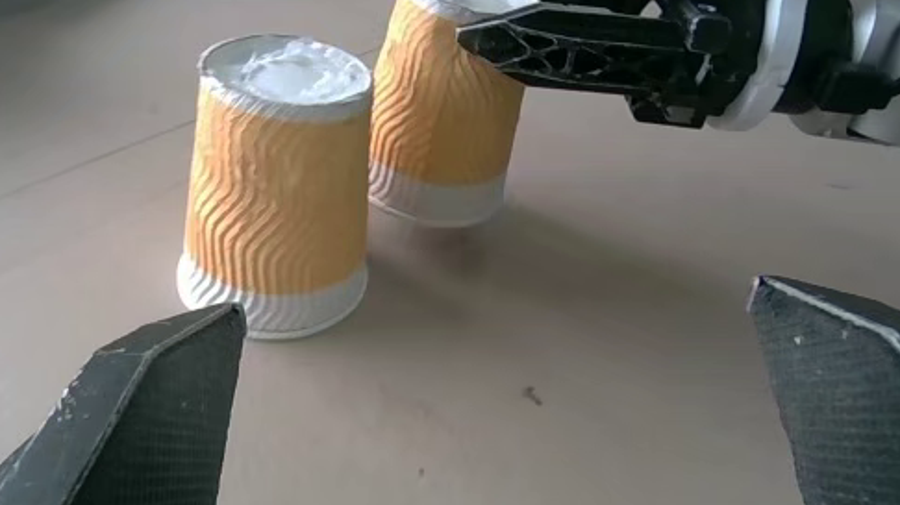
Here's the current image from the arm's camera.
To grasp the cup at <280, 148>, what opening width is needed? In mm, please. About 56mm, judging by the image.
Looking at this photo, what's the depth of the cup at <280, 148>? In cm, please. Close to 21.7cm.
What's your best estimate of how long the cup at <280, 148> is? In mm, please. close to 100mm
